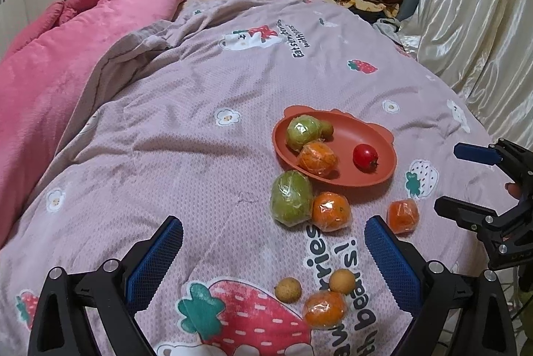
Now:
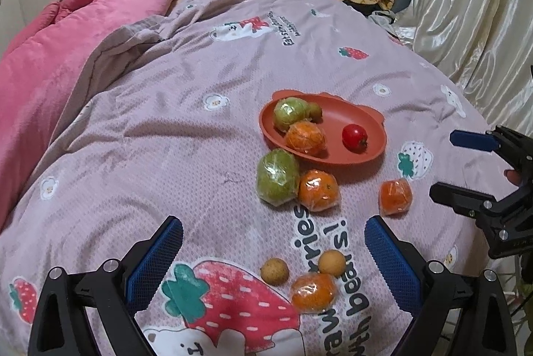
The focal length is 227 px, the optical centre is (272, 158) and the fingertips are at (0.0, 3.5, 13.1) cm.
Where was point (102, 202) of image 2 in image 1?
[113, 219]
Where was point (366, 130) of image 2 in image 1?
[377, 150]
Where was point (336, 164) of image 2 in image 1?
[349, 186]
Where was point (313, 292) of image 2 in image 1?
[326, 311]
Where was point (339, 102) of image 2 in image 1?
[350, 120]
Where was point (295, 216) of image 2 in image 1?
[307, 236]
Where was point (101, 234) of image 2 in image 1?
[114, 252]
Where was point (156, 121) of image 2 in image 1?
[167, 137]
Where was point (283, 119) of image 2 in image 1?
[296, 138]
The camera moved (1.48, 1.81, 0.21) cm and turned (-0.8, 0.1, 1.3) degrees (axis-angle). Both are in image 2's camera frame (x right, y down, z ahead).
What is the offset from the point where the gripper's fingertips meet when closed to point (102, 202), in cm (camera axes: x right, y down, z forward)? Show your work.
Match in image 1: (113, 219)
Lens distortion: too large to triangulate
Estimated depth ≈ 18.4 cm
Right of the camera ≈ -17.8 cm
Down from the camera ≈ 4.6 cm
Offset = (right, down, depth) − fingertips = (-17.8, 4.6, 18.4) − (0.0, 3.5, 13.1) = (-17.8, 1.1, 5.3) cm
Would closing now pinch that exact spot? no
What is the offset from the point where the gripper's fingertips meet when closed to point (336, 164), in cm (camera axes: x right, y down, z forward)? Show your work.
Match in image 1: (349, 186)
Lens distortion: too large to triangulate
Estimated depth ≈ 21.9 cm
Right of the camera ≈ 6.4 cm
Down from the camera ≈ 0.6 cm
Offset = (right, down, depth) − fingertips = (6.4, 0.6, 21.9) − (0.0, 3.5, 13.1) = (6.4, -2.9, 8.8) cm
Would closing now pinch that exact spot? no
